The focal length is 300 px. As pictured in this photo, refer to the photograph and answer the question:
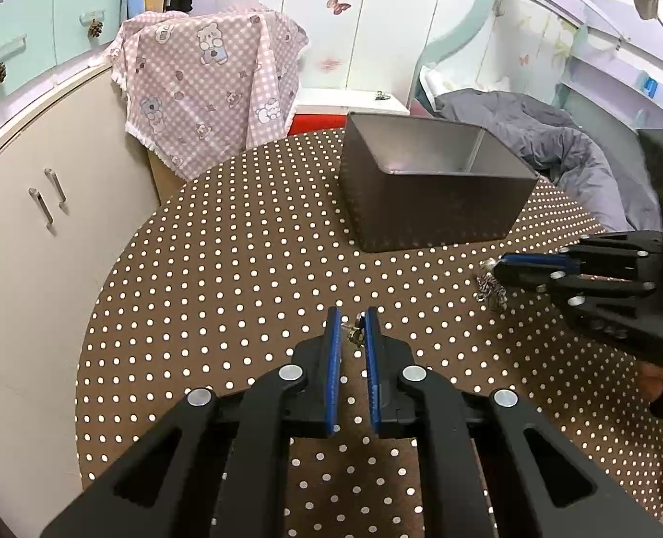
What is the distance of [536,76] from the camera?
1.28 meters

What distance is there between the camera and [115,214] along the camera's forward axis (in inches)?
27.76

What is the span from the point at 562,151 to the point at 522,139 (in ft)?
0.60

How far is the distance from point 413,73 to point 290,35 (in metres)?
0.76

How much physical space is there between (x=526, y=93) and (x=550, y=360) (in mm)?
2061

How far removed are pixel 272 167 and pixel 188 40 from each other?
2.307 ft

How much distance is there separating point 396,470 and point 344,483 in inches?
1.01

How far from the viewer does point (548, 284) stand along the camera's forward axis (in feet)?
0.46

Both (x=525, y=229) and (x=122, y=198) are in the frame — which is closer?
(x=525, y=229)

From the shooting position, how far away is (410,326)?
17.2 centimetres

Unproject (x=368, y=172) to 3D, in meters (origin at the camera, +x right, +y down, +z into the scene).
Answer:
(0.023, -0.060, 0.177)

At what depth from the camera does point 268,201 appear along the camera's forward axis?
0.23 meters

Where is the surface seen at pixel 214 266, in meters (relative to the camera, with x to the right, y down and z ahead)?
(-0.078, 0.000, 0.187)

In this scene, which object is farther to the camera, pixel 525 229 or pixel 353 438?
pixel 525 229

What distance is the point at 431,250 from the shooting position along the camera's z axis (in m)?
0.21

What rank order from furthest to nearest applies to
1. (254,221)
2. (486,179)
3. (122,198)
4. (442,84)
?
(442,84) → (122,198) → (254,221) → (486,179)

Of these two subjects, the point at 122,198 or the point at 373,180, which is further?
the point at 122,198

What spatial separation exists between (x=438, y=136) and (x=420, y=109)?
1381mm

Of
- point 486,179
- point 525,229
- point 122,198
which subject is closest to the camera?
point 486,179

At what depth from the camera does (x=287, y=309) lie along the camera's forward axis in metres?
0.17

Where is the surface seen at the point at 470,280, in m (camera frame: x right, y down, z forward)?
(0.101, 0.010, 0.199)

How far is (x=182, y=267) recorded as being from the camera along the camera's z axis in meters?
0.18

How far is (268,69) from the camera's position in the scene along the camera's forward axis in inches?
25.91
